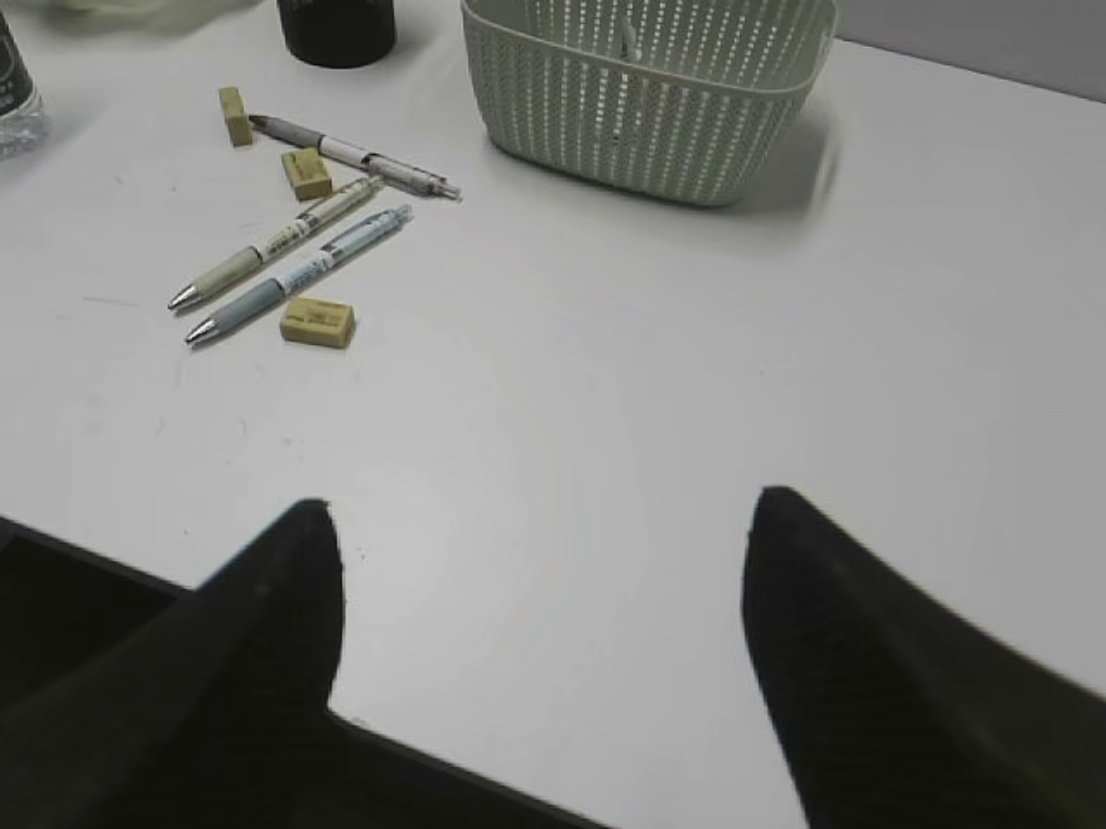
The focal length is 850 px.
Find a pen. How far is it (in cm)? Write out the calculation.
Pixel: (266, 294)
Endpoints: (190, 342), (408, 208)
Size in the image = √((408 - 190)² + (342 - 208)²) = 256 px
Actual size ≈ 14.2 cm
Distance from the camera = focal length × actual size / size in the image = 850 × 14.2 / 256 = 47.1 cm
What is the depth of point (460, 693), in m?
0.329
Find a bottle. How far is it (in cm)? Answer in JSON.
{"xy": [25, 125], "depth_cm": 49.7}
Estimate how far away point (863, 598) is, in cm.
8.9
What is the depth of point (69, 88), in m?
0.548
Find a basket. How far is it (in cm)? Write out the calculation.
Pixel: (666, 99)
Endpoints: (477, 102), (802, 102)
Size in the image = 802 - 477 = 325 px
Actual size ≈ 18.8 cm
Distance from the camera = focal length × actual size / size in the image = 850 × 18.8 / 325 = 49.2 cm
